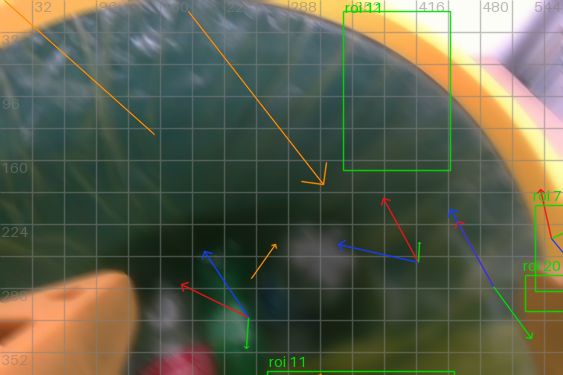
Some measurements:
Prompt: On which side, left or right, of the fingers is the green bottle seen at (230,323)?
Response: left

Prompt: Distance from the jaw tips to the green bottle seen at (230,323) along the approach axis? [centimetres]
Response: 16.0

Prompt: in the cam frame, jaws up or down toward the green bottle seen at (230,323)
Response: down

